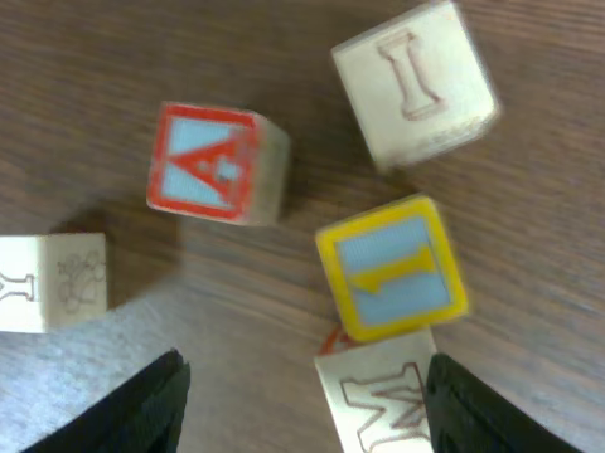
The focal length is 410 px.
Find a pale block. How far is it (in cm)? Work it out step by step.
Pixel: (37, 274)
Endpoints: (36, 236), (39, 333)
Apparent size = sqrt((39 - 36)^2 + (333 - 236)^2) = 97 px
Physical size ≈ 3.0 cm
Distance from the camera = focal length * physical size / apparent size = 410 * 3.0 / 97 = 12.7 cm
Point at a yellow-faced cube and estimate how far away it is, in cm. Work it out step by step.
Pixel: (385, 249)
Endpoints: (333, 290), (452, 251)
Apparent size = sqrt((452 - 333)^2 + (290 - 251)^2) = 125 px
Physical size ≈ 3.0 cm
Distance from the camera = focal length * physical size / apparent size = 410 * 3.0 / 125 = 9.8 cm
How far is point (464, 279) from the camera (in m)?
0.125
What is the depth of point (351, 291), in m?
0.102
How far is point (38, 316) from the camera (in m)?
0.125
